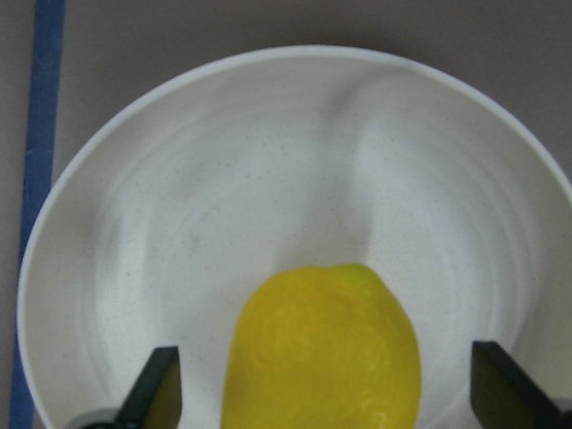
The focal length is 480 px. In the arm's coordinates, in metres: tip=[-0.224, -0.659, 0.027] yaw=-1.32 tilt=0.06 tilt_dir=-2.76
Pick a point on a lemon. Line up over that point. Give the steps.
Lemon: pixel (324, 356)
Spot straight below the gripper: (322, 354)
Offset right in the image ≈ -0.001 m
Offset up in the image ≈ 0.016 m
Image right, in the arm's axes = (cos(yaw), sin(yaw)) = (cos(-1.32), sin(-1.32)) = (0.248, -0.969)
Image up, in the arm's axes = (-sin(yaw), cos(yaw)) = (0.969, 0.248)
Move = offset right * image right + offset up * image up = -0.001 * (0.248, -0.969) + 0.016 * (0.969, 0.248) = (0.015, 0.005) m
Goal = tip + move = (-0.224, -0.659) + (0.015, 0.005) = (-0.209, -0.654) m
Length of the move = sqrt(0.015^2 + 0.005^2) = 0.016 m
Lined up already (within 0.02 m)? 0.016 < 0.02, so yes
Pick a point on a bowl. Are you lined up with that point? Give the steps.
Bowl: pixel (272, 161)
Spot straight below the gripper: (322, 354)
Offset right in the image ≈ -0.015 m
Offset up in the image ≈ 0.063 m
Image right, in the arm's axes = (cos(yaw), sin(yaw)) = (cos(-1.32), sin(-1.32)) = (0.248, -0.969)
Image up, in the arm's axes = (-sin(yaw), cos(yaw)) = (0.969, 0.248)
Move = offset right * image right + offset up * image up = -0.015 * (0.248, -0.969) + 0.063 * (0.969, 0.248) = (0.057, 0.030) m
Goal = tip + move = (-0.224, -0.659) + (0.057, 0.030) = (-0.167, -0.629) m
Length of the move = sqrt(0.057^2 + 0.030^2) = 0.064 m
Lined up (within 0.02 m)? 0.064 >= 0.02, so no
